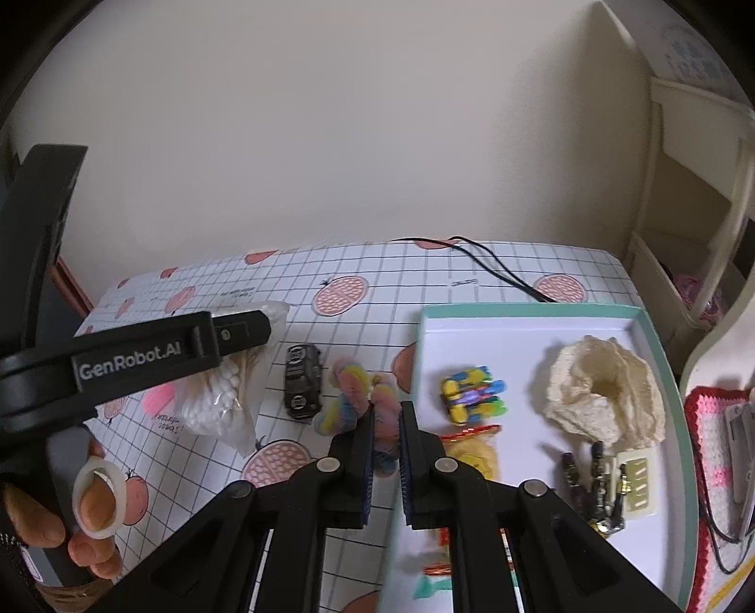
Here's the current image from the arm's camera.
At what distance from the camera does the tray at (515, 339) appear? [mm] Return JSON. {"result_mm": 241}
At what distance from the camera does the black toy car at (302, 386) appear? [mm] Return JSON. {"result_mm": 232}
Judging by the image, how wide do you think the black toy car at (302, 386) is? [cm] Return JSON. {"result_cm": 3.2}
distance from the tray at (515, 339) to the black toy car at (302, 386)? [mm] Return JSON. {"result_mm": 189}
